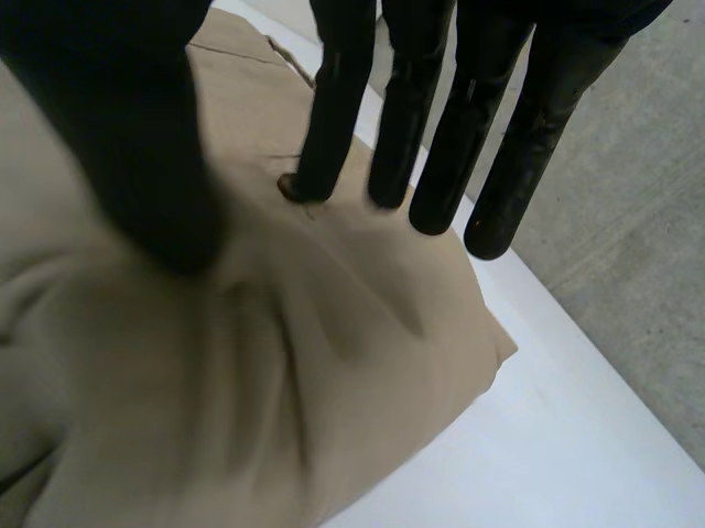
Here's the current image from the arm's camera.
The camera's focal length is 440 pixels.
camera to pixel column 638, row 320 distance pls
A. 0.861 m
B. 0.498 m
-> B
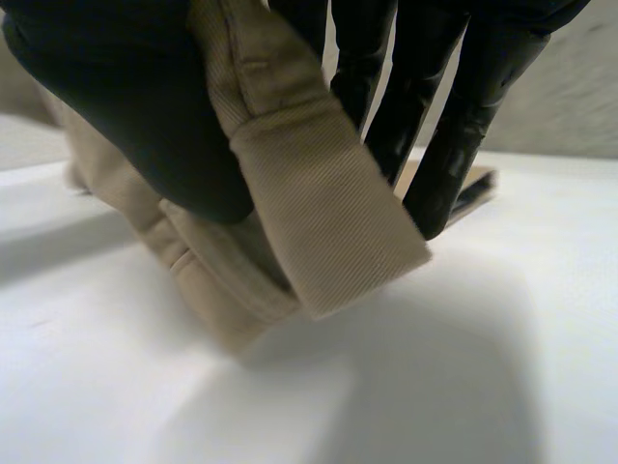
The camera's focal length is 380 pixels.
camera to pixel column 546, row 106 distance pls
A. 0.541 m
B. 0.185 m
C. 0.108 m
D. 0.316 m
-> A
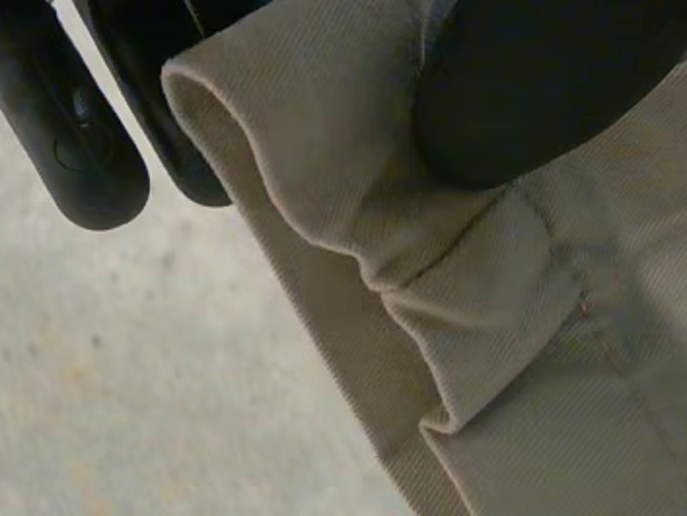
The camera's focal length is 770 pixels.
camera to pixel column 61, row 427 distance pls
A. 0.702 m
B. 0.359 m
-> A
